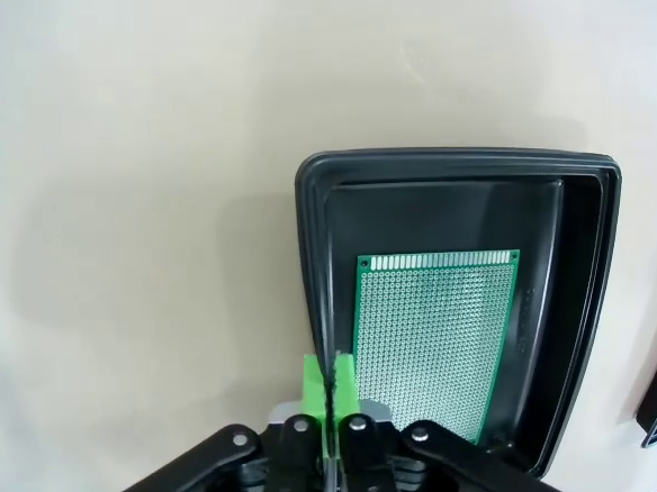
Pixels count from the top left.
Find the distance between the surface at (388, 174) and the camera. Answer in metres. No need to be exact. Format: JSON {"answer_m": 0.12}
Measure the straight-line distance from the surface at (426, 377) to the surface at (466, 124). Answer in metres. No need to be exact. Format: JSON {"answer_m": 0.11}
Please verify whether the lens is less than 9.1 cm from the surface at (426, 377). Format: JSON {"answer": false}
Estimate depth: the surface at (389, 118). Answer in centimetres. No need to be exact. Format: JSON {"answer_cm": 15}
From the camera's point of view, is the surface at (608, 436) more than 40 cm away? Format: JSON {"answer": false}
